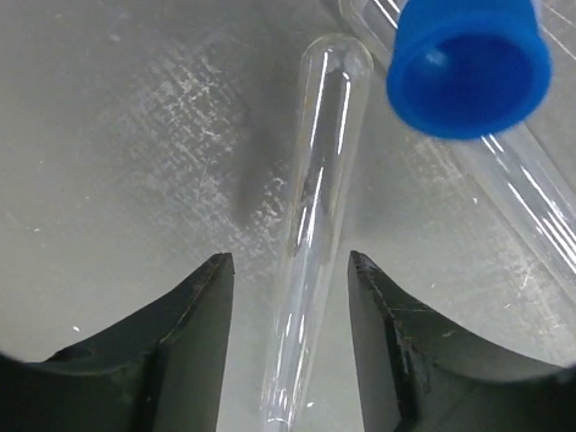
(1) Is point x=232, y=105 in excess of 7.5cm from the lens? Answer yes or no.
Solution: yes
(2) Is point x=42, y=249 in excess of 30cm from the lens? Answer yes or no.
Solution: no
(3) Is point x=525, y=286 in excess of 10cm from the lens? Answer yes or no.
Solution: yes
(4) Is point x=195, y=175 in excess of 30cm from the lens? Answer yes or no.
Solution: no
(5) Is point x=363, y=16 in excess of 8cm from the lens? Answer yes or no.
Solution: yes
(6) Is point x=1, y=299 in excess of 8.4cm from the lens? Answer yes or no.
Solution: yes
